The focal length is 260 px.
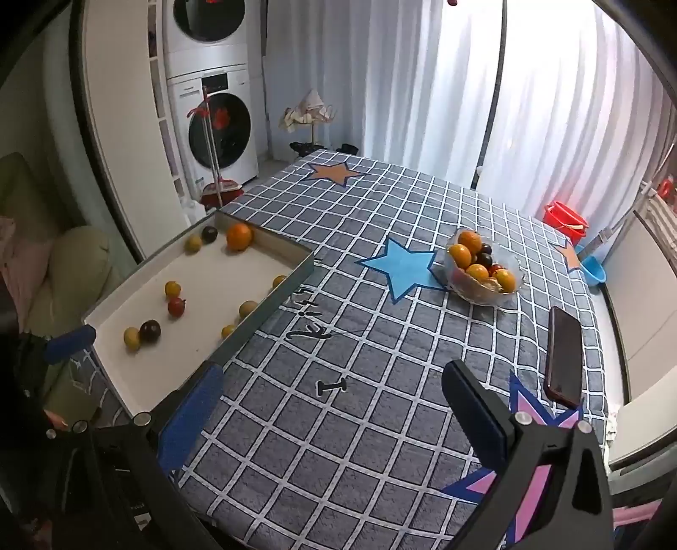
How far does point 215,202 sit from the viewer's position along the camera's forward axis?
1.310 meters

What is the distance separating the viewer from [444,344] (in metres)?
0.277

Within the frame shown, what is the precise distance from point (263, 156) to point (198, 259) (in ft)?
6.345

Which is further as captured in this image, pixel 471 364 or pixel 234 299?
pixel 234 299

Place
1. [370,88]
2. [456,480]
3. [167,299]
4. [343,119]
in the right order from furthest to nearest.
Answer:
[343,119]
[370,88]
[167,299]
[456,480]

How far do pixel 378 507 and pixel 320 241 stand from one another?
0.356m

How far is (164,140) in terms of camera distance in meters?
1.008

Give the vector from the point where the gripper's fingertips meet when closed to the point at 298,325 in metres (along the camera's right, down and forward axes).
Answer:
(-0.039, 0.005, 0.160)

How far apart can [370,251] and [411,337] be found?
154 millimetres

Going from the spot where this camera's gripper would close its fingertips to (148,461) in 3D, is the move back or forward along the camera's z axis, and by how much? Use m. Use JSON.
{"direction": "back", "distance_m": 0.086}

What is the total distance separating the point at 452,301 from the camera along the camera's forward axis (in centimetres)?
32.2

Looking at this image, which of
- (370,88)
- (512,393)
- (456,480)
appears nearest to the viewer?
(456,480)

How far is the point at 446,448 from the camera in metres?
0.198

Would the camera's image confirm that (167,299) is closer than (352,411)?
No

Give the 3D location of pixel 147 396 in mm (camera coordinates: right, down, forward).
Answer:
(-202, 118, 215)

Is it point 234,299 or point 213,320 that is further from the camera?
point 234,299

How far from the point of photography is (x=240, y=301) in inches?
12.28

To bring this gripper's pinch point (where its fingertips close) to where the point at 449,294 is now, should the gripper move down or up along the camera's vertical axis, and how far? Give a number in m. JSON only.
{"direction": "up", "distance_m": 0.029}

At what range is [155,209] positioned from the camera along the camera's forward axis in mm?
845

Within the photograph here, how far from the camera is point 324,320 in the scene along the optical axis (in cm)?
29.8

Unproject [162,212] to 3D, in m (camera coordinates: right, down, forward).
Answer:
(-0.705, -0.318, 0.885)

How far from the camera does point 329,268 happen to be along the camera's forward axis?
1.168 ft

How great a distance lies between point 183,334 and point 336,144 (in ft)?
5.814

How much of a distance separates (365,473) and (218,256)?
1.126 ft

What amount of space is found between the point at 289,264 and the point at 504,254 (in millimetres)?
323

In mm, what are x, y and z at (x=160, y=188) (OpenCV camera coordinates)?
(-687, -404, 826)

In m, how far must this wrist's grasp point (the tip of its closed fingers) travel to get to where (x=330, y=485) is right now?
0.144
